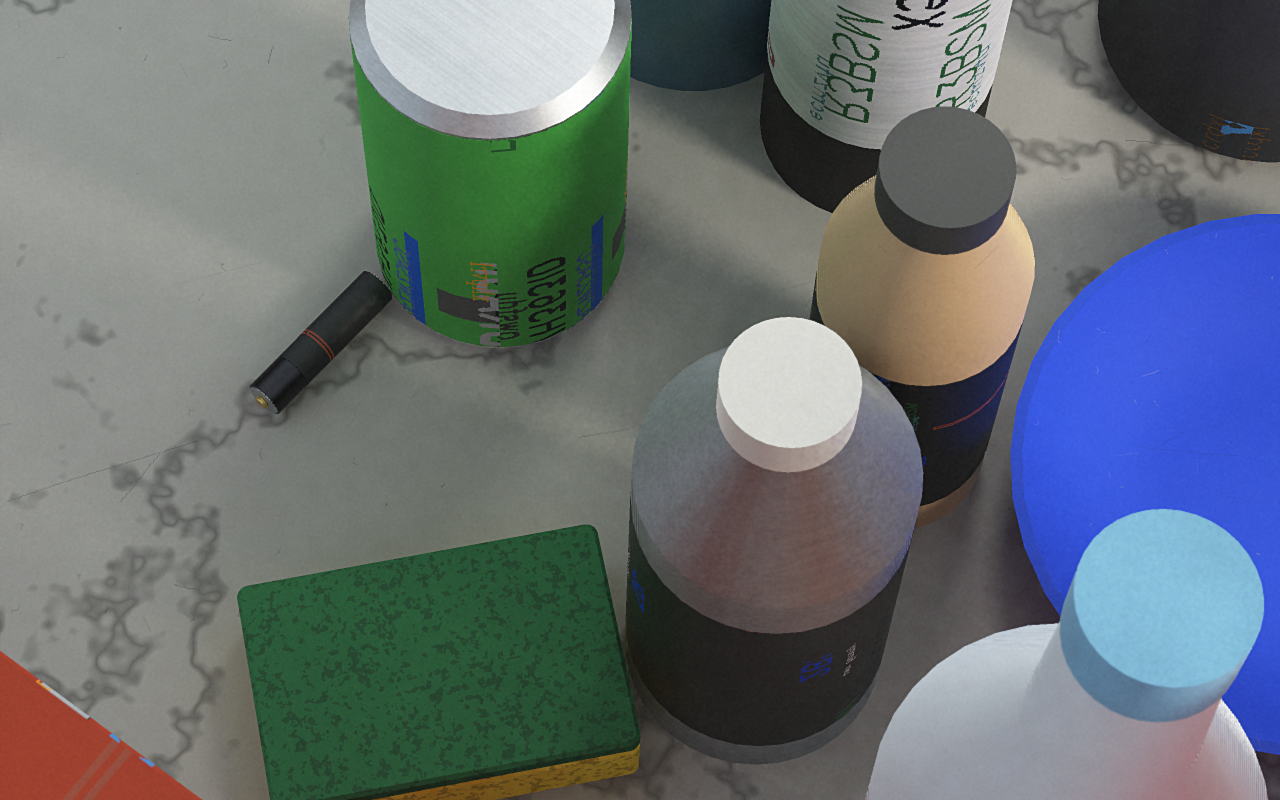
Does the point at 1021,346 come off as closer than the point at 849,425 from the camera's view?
No

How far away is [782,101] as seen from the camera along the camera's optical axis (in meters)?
0.858

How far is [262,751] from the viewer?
2.615 feet

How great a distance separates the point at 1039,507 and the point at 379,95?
19.8 centimetres

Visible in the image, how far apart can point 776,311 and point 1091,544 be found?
0.355 meters

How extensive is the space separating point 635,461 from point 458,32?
112 mm

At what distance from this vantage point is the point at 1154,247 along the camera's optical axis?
2.798 ft

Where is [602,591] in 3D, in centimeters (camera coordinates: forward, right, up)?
(81.4, -0.9, -4.7)

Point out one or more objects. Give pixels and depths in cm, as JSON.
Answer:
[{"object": "bottle", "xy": [933, 287], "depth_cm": 73.8}]

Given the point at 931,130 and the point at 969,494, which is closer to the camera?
the point at 931,130

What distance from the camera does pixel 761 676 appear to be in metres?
0.763

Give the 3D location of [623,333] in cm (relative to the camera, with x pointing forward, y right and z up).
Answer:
(87.1, -0.4, 1.7)

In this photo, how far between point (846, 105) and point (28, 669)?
249 mm

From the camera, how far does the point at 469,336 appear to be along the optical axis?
860 millimetres

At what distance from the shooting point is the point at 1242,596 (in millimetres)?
522

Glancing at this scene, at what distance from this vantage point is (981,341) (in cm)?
75.4

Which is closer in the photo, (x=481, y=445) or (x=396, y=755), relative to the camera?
(x=396, y=755)

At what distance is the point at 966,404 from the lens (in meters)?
0.784
